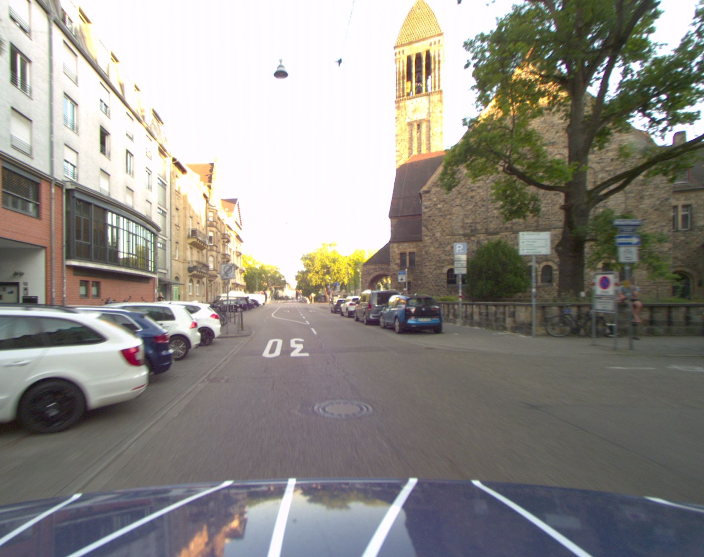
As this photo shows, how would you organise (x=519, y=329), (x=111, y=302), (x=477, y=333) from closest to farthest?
(x=519, y=329), (x=477, y=333), (x=111, y=302)

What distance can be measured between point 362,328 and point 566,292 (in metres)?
9.27

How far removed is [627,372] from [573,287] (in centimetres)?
1032

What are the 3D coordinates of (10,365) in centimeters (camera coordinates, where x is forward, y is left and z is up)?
(327, 371, -93)

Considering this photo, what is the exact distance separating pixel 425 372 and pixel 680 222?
107 feet

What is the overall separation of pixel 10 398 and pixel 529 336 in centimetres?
1381

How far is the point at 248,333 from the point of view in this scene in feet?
50.0

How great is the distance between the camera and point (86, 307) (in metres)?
18.5

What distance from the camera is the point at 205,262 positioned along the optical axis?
4073 cm

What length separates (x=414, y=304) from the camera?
1449 cm

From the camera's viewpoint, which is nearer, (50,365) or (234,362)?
(50,365)

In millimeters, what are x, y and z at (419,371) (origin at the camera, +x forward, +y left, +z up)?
(7850, -1363, -2005)

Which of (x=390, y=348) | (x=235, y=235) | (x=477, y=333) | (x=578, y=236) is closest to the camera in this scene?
(x=390, y=348)

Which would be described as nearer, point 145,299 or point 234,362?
point 234,362

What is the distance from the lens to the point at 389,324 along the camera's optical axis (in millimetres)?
15929

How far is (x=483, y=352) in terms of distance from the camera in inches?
431

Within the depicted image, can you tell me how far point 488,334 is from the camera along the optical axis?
14.6m

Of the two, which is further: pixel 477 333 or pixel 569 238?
pixel 569 238

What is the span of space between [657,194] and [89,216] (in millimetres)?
37463

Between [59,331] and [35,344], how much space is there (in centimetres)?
28

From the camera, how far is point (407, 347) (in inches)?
463

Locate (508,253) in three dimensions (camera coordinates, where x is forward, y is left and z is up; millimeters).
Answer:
(29137, -11251, 1738)

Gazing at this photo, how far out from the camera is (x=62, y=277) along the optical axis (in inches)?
647
